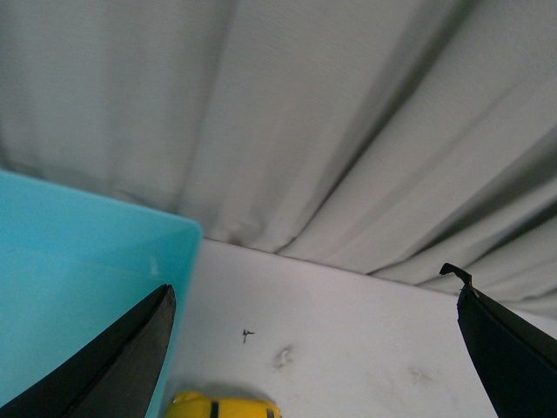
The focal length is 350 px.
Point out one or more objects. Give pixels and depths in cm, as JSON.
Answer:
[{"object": "box wall", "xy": [79, 288], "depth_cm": 33.6}]

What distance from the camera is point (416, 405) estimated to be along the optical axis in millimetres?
394

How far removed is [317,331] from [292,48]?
0.310 m

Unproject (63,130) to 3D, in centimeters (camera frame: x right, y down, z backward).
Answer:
(-18.1, -7.1, -29.1)

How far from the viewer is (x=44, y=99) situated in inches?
10.56

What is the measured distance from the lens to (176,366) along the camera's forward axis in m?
0.329

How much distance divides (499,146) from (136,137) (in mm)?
299

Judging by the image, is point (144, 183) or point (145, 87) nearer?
point (145, 87)

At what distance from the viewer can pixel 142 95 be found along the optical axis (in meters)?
0.267

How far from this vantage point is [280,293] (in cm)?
42.3

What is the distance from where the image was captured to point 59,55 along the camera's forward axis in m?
0.238

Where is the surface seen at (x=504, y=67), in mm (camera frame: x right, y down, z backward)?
(142, -92, -216)

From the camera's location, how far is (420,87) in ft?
0.804

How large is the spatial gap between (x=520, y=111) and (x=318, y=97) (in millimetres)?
143

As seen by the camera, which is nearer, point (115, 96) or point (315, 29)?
point (315, 29)

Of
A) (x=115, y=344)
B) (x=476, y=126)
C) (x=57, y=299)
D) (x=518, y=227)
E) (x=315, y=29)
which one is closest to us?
(x=115, y=344)

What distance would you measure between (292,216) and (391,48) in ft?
0.631

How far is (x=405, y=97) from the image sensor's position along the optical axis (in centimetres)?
26.1
